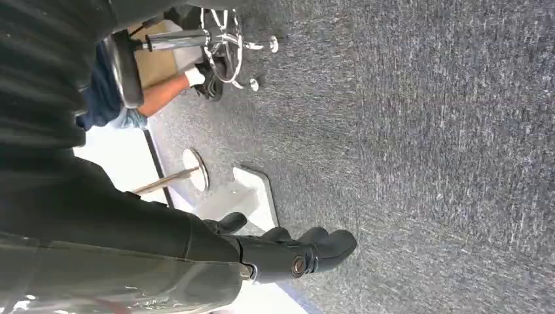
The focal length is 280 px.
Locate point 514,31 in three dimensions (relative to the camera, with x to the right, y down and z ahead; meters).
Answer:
(0.345, -0.186, 0.410)

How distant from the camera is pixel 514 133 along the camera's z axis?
1.492ft

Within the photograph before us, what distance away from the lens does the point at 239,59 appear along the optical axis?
2.935ft

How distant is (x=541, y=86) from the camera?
1.348 feet

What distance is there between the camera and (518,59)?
0.417m

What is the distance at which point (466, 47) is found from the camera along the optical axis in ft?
1.507

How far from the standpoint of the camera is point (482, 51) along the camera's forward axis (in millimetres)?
446

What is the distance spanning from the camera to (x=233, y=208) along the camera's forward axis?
105.1 cm

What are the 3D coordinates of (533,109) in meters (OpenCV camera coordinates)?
(0.389, -0.075, 0.427)

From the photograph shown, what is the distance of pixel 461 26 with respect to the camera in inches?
17.85

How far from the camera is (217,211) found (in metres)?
1.057

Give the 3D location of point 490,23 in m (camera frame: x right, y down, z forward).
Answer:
(0.323, -0.206, 0.425)
